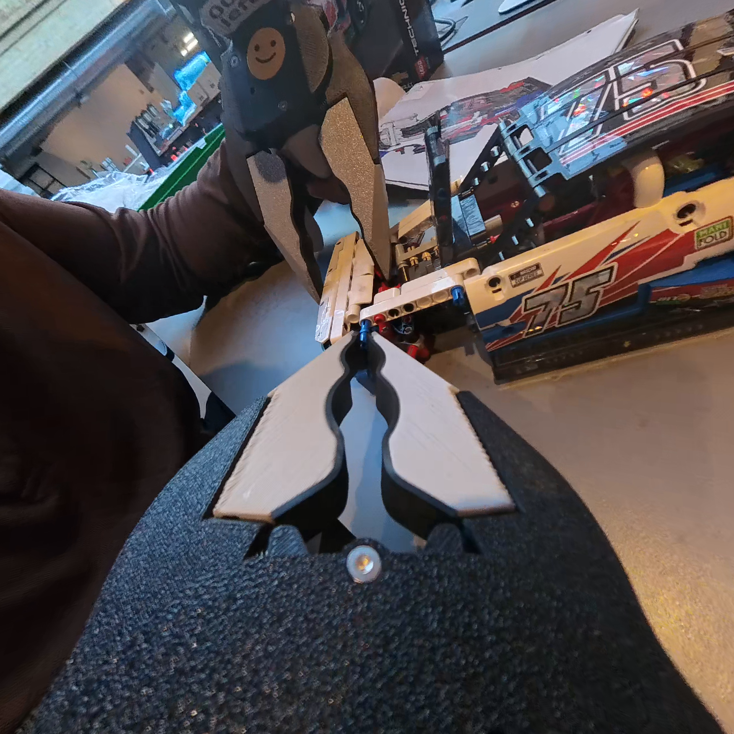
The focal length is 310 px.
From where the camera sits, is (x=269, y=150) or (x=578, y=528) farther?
(x=269, y=150)

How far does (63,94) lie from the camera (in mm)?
4117

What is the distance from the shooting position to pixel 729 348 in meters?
0.118

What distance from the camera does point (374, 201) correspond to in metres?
0.180

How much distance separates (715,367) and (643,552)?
7.5 cm

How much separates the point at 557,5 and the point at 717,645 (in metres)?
0.564

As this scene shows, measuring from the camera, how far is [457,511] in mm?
64

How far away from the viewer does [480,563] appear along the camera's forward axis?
52 mm

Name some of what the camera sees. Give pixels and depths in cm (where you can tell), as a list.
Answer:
- blue pin (364, 329)
- instruction booklet (496, 95): 31.0 cm
- dark box (397, 39): 40.2 cm
- white beam (421, 294): 14.9 cm
- sleeve (119, 258): 32.5 cm

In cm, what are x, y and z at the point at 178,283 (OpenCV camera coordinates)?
(-22.7, -10.0, 37.1)

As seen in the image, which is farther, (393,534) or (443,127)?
(443,127)

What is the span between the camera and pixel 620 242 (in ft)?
0.375

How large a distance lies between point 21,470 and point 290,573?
0.782 feet

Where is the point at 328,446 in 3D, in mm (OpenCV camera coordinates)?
(-10, 20, 78)

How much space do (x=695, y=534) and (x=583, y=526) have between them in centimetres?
7.6

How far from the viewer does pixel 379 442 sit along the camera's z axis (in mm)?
177

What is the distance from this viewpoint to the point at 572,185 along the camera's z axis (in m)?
0.112

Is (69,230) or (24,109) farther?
(24,109)
